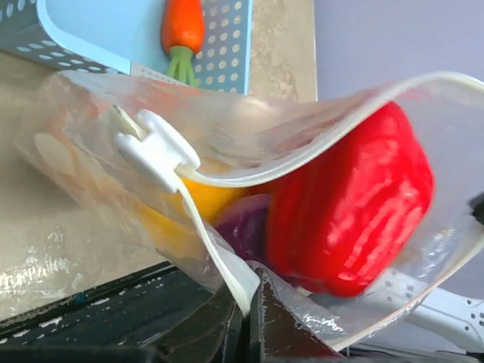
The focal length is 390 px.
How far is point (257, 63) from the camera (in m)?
0.560
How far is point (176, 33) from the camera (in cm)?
38.3
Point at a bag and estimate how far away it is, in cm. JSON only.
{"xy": [450, 103], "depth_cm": 17.3}
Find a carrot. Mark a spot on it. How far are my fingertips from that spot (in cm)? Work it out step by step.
Where the fingertips would meet: at (253, 274), depth: about 14.8 cm
Carrot: at (183, 30), depth: about 38.5 cm
Ahead = object depth - fingertip depth = 38.5 - 14.8 = 23.7 cm
Right of the fingertips: about -8.1 cm
Down from the fingertips: about -20.1 cm
Distance = sqrt(ahead^2 + right^2 + down^2) = sqrt(23.7^2 + (-8.1)^2 + (-20.1)^2) = 32.1 cm
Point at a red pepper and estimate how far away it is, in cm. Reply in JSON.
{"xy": [351, 202], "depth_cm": 16.0}
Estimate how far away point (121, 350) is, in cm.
3.4
